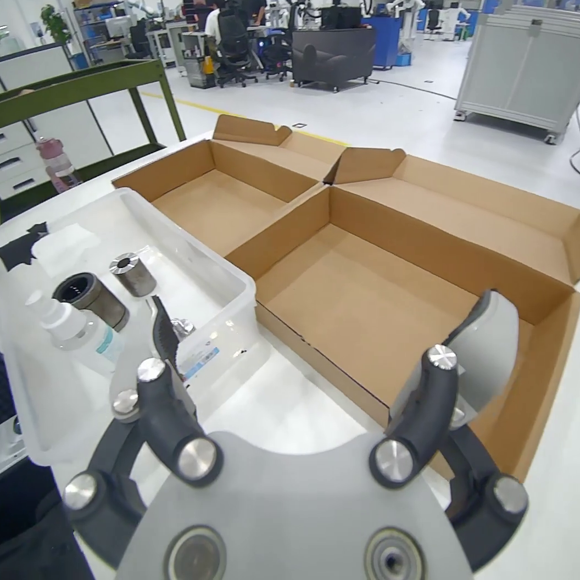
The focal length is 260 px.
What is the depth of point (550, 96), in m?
1.768
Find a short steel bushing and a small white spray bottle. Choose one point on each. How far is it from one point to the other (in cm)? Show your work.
Short steel bushing: at (132, 275), depth ≈ 33.6 cm
Small white spray bottle: at (68, 330), depth ≈ 21.1 cm
Difference across the image ≈ 5.5 cm
Depth difference = 33.6 − 21.1 = 12.5 cm
Straight-line distance = √(difference across the image² + depth difference²) = √(5.5² + 12.5²) = 13.7 cm
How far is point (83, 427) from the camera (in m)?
0.174
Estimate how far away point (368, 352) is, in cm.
28.4
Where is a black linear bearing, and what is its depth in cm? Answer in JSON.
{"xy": [88, 299], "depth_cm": 28.4}
